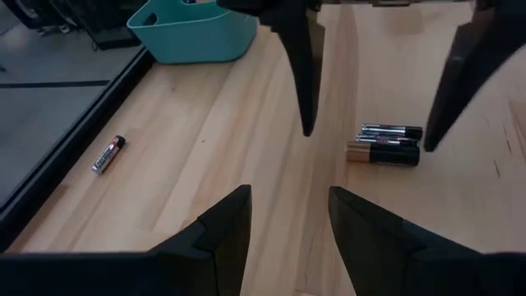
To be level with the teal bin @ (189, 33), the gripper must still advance 9.2in.
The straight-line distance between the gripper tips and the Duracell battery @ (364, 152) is 4.3in.
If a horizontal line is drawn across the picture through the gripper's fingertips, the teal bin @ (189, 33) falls above it.
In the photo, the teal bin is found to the left of the gripper.
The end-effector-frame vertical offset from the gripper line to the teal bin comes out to 3.1in up.
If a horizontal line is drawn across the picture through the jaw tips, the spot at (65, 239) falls below it.
